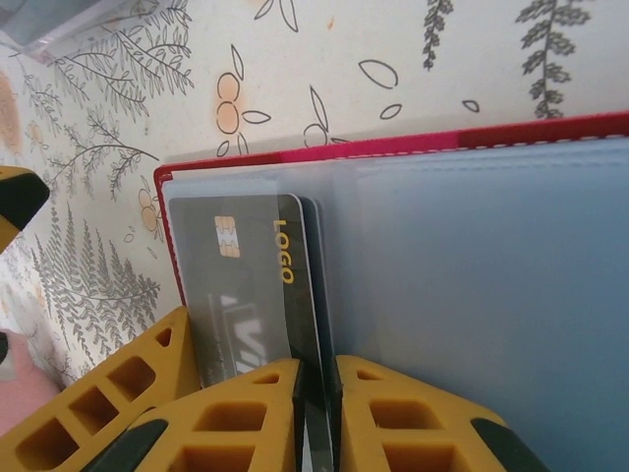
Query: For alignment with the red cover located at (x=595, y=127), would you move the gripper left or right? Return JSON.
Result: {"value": "right"}
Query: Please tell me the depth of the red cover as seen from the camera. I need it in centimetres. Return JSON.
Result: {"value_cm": 5.7}
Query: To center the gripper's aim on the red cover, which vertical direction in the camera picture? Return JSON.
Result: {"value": "up"}
